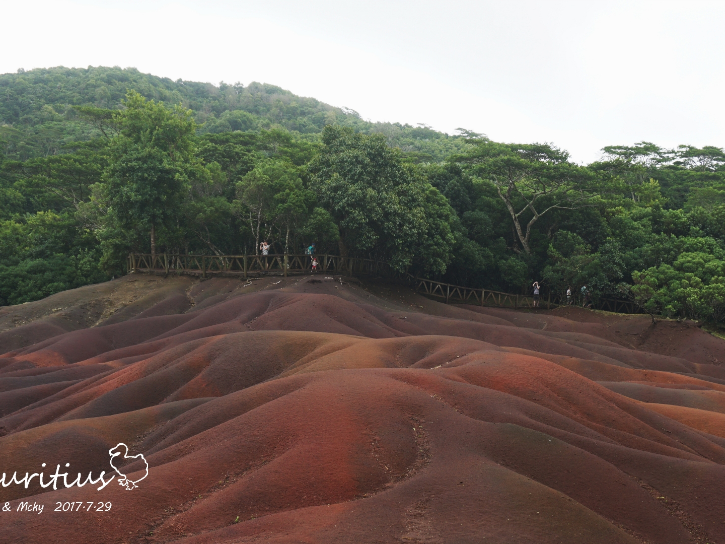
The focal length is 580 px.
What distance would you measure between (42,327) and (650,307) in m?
41.5

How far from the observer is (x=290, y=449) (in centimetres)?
1378

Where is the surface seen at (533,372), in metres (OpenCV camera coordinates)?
(5.69, 3.34, 19.06)

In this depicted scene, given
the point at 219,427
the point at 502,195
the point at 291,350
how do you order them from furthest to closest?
the point at 502,195 → the point at 291,350 → the point at 219,427

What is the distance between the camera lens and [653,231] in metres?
53.0

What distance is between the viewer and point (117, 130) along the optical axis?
62069mm

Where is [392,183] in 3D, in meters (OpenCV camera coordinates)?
(2.40, -6.99, 45.84)

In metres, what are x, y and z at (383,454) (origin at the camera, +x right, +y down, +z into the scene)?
(0.52, 4.31, 13.76)

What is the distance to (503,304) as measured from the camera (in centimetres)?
5004

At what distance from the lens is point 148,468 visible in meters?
14.2

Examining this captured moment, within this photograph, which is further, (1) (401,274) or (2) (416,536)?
(1) (401,274)

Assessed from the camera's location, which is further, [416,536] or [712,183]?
[712,183]

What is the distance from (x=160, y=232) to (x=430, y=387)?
114 ft

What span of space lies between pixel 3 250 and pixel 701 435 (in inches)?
2219

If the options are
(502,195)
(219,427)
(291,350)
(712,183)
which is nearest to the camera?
(219,427)

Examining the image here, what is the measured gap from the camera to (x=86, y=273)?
52977 millimetres

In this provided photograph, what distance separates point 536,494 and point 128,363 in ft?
71.5

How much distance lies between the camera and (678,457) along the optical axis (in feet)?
50.0

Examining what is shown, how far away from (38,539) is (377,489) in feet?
21.5

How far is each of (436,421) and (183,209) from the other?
3569 cm

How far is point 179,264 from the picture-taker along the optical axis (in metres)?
46.1

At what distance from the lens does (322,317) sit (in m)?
32.1
